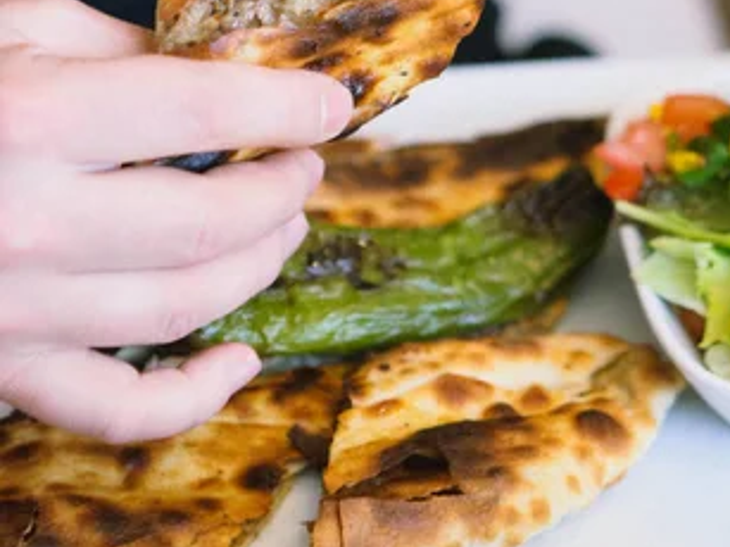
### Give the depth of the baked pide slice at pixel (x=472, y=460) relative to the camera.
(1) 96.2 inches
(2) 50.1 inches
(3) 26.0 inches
3

